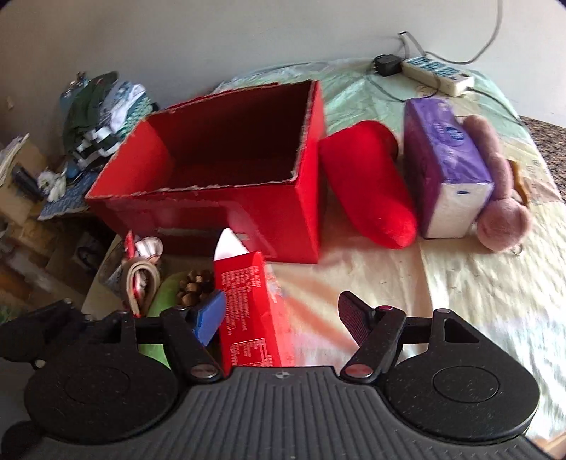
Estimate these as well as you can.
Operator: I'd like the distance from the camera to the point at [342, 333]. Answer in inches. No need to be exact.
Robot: 9 inches
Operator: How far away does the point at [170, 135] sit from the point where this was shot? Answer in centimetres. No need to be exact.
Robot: 37 centimetres
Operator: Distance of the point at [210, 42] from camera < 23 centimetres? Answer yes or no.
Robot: no
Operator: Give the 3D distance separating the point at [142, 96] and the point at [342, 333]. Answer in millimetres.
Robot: 778 millimetres
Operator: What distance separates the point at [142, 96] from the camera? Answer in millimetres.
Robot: 607 millimetres
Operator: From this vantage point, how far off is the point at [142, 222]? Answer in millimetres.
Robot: 262 millimetres
